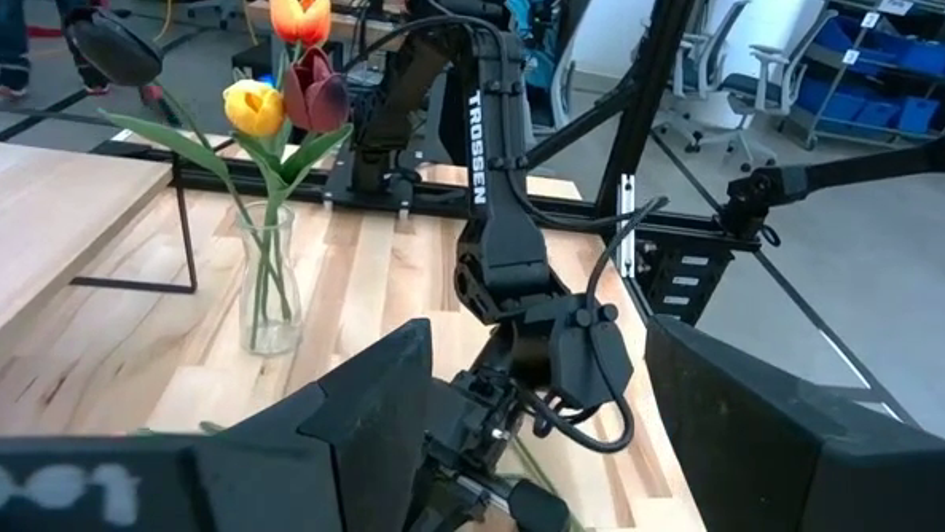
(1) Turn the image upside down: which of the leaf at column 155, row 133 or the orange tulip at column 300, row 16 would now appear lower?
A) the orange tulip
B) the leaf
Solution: A
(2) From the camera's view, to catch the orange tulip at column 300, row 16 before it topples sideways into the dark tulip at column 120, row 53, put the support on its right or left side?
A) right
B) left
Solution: B
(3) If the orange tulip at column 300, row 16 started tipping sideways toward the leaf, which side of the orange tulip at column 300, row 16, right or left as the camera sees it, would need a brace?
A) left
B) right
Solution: A
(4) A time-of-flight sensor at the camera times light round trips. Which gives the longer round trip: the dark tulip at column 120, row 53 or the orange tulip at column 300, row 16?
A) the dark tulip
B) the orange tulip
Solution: B
